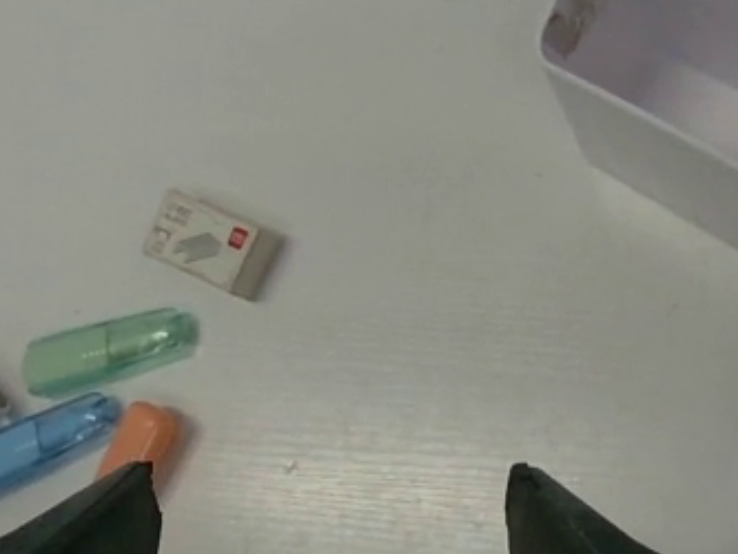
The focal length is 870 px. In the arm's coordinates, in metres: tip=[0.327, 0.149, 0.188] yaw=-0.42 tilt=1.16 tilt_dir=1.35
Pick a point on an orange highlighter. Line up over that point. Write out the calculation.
Orange highlighter: pixel (149, 431)
Going straight down, the gripper lands at: (554, 539)
Gap right in the image ~ -0.158 m
Gap up in the image ~ 0.045 m
Image right, in the arm's axes = (cos(yaw), sin(yaw)) = (cos(-0.42), sin(-0.42)) = (0.913, -0.408)
Image up, in the arm's axes = (-sin(yaw), cos(yaw)) = (0.408, 0.913)
Move = gap right * image right + gap up * image up = -0.158 * (0.913, -0.408) + 0.045 * (0.408, 0.913) = (-0.126, 0.106) m
Goal = tip + move = (0.327, 0.149) + (-0.126, 0.106) = (0.201, 0.255) m
Distance to move = sqrt((-0.126)**2 + 0.106**2) = 0.165 m
Already lined up (within 0.02 m)? 0.165 >= 0.02, so no
